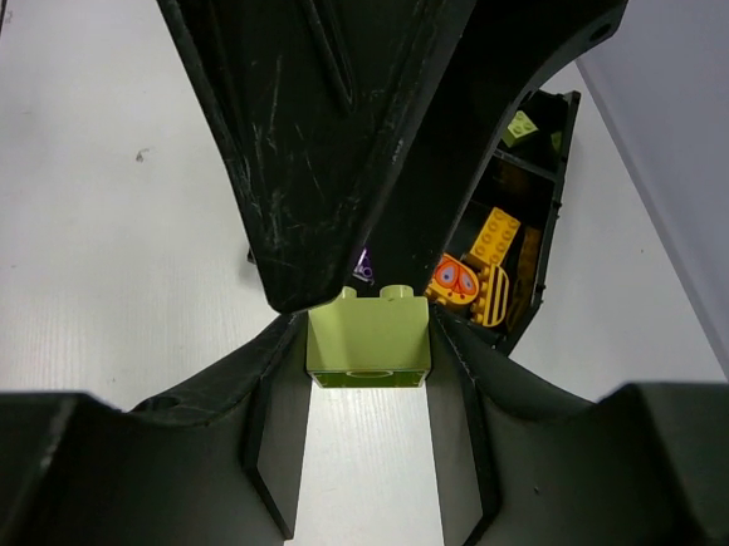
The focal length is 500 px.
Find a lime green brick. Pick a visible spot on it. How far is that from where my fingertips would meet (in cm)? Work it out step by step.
Where the fingertips would meet: pixel (367, 312), depth ≈ 14.9 cm
Lime green brick: pixel (367, 342), depth ≈ 12.7 cm
Ahead = object depth - fingertip depth = 12.7 - 14.9 = -2.2 cm
Right of the fingertips ≈ 0.0 cm
Down from the fingertips ≈ 0.5 cm
Distance = √(ahead² + right² + down²) = √((-2.2)² + 0.0² + 0.5²) = 2.3 cm
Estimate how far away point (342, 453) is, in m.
0.39
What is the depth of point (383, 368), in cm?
12.5
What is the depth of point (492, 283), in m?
0.45
